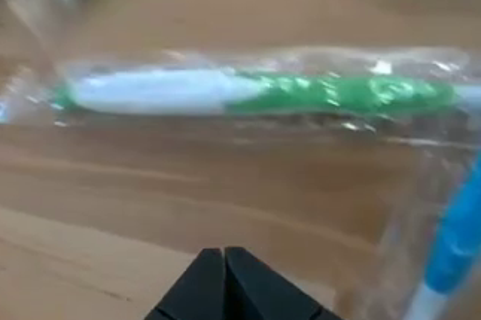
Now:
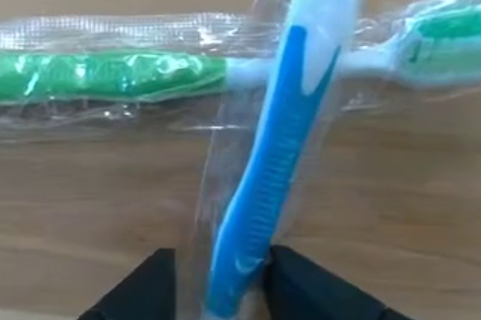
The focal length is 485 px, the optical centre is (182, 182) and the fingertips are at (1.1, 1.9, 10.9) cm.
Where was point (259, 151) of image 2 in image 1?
out of view
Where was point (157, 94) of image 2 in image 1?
[395, 112]
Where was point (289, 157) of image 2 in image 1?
out of view
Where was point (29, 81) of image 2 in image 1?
[296, 96]
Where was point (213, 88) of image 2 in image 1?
[444, 110]
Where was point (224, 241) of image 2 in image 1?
[453, 229]
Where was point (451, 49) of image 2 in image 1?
out of view
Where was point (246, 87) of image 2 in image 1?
[474, 110]
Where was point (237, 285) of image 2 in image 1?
[458, 266]
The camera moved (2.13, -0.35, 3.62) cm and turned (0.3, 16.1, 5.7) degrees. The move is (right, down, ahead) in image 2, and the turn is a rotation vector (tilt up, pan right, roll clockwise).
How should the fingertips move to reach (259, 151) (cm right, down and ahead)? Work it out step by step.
Match in image 1: out of view, so can't triangulate
Estimated depth: about 9.0 cm
Right of the camera = (x - centre x) * depth / focal length = (259 - 182) * 9.0 / 485 = 1.4 cm
Down from the camera = (y - centre y) * depth / focal length = (151 - 182) * 9.0 / 485 = -0.6 cm
From the fingertips = (right, down, depth) - fingertips = (1.4, -0.6, 9.0) - (1.1, 1.9, 10.9) = (0.3, -2.5, -1.9) cm
Would the fingertips close on that exact spot? no
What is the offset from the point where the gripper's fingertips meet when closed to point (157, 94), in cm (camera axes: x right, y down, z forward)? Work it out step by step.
Match in image 1: (395, 112)
Lens distortion: small
Corrected for the turn = (395, 112) rotated by (-0.3, -16.1, -5.7) degrees = (240, 107)
Disparity in x = 240 - 157 = 83 px
Pixels from centre = 240 - 182 = 58 px
Depth = (focal length * move right - pixels from centre * move ahead) / disparity = (485 * 2.13 - 58 * 3.62) / 83 = (1033.05 - 209.96) / 83 = 823.09 / 83 = 9.9 cm
Right of the camera = (x - centre x) * depth / focal length = (157 - 182) * 9.9 / 485 = -0.5 cm
Down from the camera = (y - centre y) * depth / focal length = (94 - 182) * 9.9 / 485 = -1.8 cm
From the fingertips = (right, down, depth) - fingertips = (-0.5, -1.8, 9.9) - (1.1, 1.9, 10.9) = (-1.6, -3.7, -1.0) cm
Would the fingertips close on that exact spot? no
